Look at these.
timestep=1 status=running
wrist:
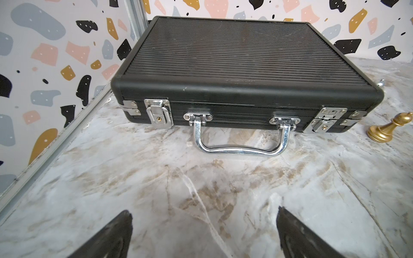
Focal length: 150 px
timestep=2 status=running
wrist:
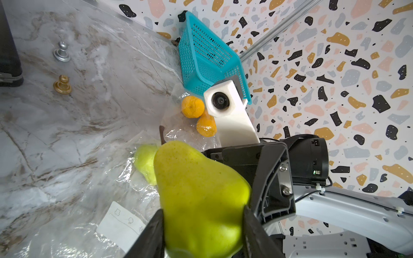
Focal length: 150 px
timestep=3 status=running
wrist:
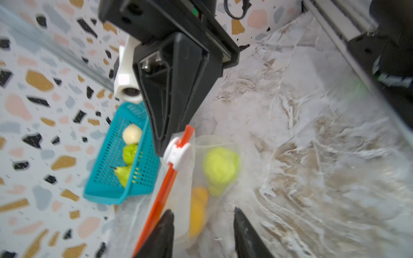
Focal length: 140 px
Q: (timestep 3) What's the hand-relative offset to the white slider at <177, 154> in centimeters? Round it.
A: 2 to the left, 3 up, 2 forward
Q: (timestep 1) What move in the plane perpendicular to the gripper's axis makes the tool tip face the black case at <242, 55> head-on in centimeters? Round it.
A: 5 to the right, 9 up
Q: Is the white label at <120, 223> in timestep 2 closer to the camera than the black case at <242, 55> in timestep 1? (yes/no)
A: No.
